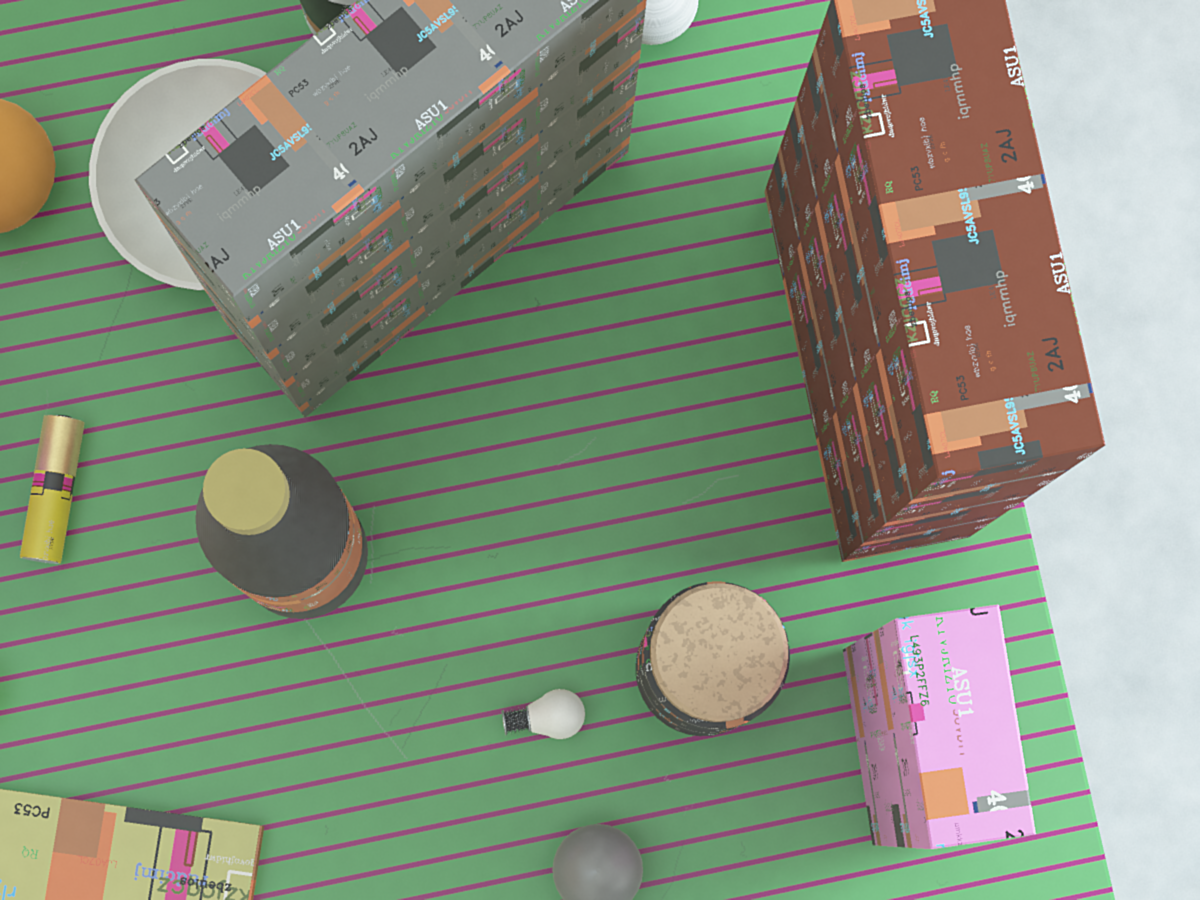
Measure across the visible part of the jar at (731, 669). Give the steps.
True size ≈ 5.9 cm
Opposite edges: (648, 628), (779, 693)
Size in the image = √((779 - 648)² + (693 - 628)²) = 146 px
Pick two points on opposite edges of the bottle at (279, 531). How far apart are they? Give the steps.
True size ≈ 5.8 cm
Opposite edges: (230, 581), (333, 478)
Size in the image = √((333 - 230)² + (581 - 478)²) = 146 px
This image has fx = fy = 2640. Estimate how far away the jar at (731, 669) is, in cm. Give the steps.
Distance from the camera = focal length · true size / size in the image = 2640 · 5.9 / 146 = 106.7 cm
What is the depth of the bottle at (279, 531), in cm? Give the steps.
Distance from the camera = focal length · true size / size in the image = 2640 · 5.8 / 146 = 104.9 cm
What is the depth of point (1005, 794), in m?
1.007
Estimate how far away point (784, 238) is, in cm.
118.5
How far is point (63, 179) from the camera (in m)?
1.219
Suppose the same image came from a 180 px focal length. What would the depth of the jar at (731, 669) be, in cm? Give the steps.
Distance from the camera = focal length · true size / size in the image = 180 · 5.9 / 146 = 7.3 cm
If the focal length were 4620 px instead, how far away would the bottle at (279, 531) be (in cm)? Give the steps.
Distance from the camera = focal length · true size / size in the image = 4620 · 5.8 / 146 = 183.5 cm
